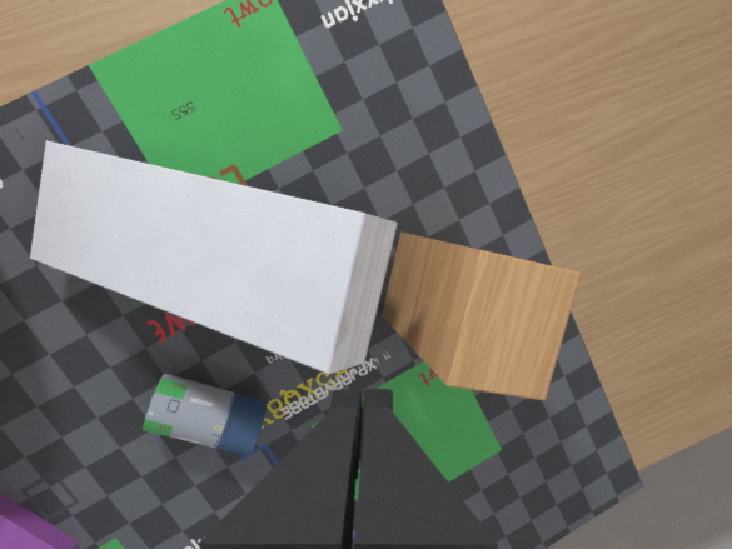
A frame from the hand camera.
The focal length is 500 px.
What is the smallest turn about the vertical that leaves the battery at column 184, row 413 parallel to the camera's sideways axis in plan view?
21 degrees

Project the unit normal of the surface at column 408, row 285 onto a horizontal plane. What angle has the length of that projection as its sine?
90 degrees

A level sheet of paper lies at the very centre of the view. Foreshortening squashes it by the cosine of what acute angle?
12 degrees

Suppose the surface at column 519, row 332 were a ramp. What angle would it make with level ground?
0 degrees

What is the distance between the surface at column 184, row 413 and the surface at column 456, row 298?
16.8 cm

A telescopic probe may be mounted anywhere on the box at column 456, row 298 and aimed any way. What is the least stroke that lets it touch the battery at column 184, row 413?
8.7 cm

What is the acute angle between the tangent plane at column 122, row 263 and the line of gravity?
52 degrees

